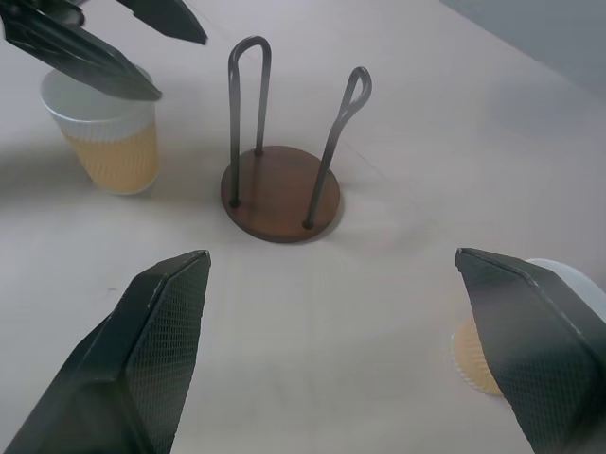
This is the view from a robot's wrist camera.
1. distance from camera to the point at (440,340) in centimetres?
roughly 28.2 centimeters
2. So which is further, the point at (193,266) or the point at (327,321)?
the point at (327,321)
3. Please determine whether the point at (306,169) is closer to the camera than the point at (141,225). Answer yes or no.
no
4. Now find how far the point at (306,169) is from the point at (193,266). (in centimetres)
roughly 27.5 centimeters
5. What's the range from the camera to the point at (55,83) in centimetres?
roughly 24.2 centimeters
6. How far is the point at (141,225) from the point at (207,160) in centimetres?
roughly 8.7 centimeters
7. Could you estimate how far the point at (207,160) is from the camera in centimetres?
roughly 34.5 centimeters
